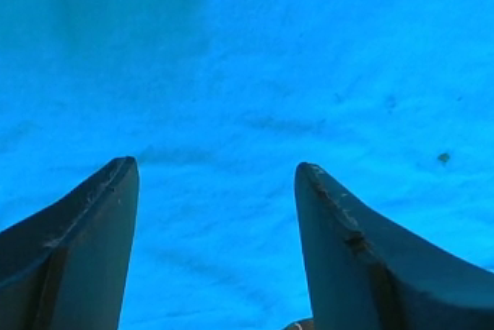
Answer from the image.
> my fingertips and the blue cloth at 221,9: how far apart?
2.6 inches.
